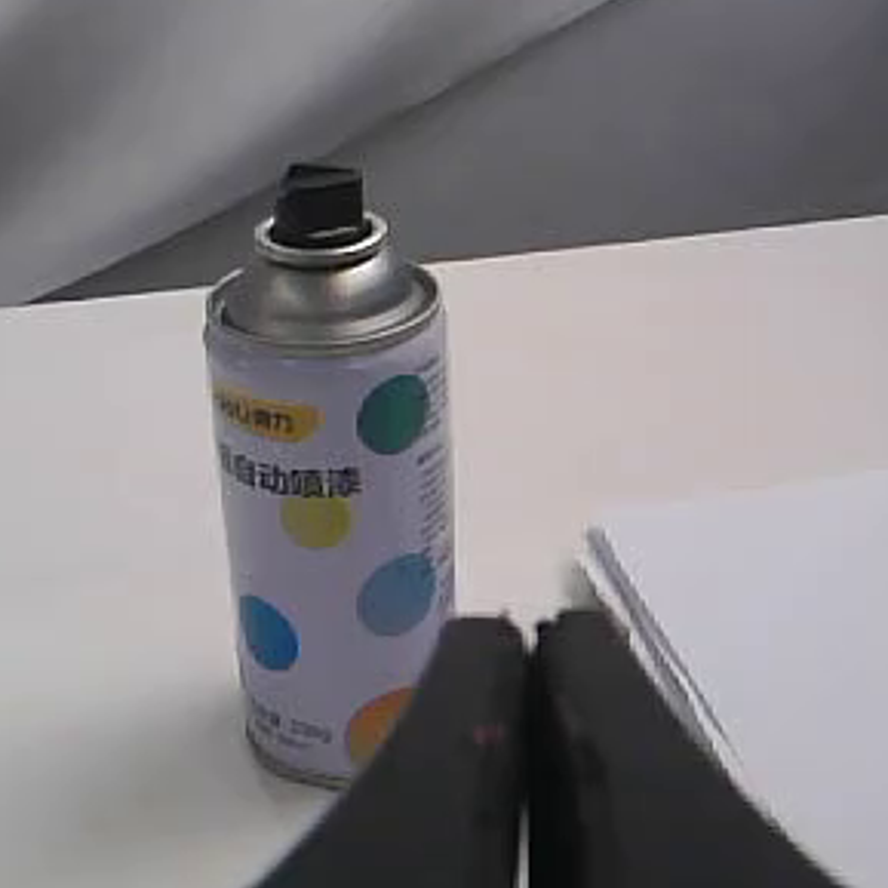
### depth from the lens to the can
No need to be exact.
14 inches

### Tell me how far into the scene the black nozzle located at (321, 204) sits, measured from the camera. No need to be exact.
14 inches

